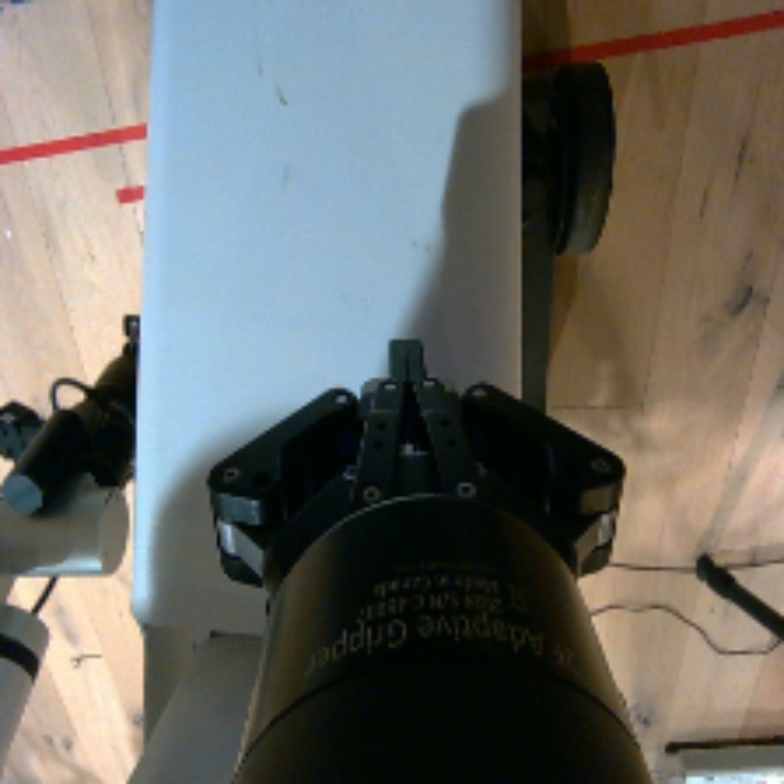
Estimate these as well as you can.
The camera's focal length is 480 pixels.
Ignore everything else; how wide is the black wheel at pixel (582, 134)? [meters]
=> 0.058
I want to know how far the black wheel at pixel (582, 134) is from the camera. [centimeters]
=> 51.0
